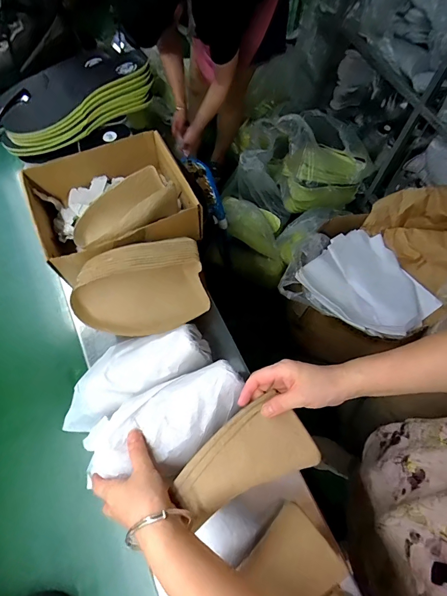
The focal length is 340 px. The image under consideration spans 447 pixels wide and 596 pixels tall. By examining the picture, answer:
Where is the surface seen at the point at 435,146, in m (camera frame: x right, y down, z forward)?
(0.710, -0.510, 1.137)

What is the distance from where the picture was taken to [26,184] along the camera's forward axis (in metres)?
0.597

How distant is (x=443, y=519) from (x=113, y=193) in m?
0.790

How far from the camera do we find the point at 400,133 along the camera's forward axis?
1198 mm

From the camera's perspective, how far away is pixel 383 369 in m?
0.392

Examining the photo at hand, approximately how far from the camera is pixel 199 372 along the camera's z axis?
441 millimetres

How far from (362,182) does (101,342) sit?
1.211 meters

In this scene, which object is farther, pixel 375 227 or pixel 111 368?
pixel 375 227

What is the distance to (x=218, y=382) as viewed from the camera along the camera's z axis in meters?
0.423

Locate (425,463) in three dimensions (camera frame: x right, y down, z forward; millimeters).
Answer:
(368, 302, 618)

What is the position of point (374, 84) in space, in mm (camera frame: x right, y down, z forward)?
(580, -819, 1302)

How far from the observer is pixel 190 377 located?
44.4cm

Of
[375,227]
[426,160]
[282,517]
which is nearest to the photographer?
[282,517]

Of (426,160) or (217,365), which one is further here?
(426,160)

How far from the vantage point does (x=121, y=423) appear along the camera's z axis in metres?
0.435

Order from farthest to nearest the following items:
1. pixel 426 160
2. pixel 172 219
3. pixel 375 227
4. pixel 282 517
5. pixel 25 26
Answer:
pixel 426 160 > pixel 375 227 > pixel 25 26 > pixel 172 219 > pixel 282 517

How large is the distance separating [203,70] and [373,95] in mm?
671

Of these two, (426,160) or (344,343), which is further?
(426,160)

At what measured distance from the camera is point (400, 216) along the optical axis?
101.6cm

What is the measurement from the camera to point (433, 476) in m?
0.604

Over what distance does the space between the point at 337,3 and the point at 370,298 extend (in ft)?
3.450

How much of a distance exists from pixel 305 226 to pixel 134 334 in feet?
3.203

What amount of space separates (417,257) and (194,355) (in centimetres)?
79.3
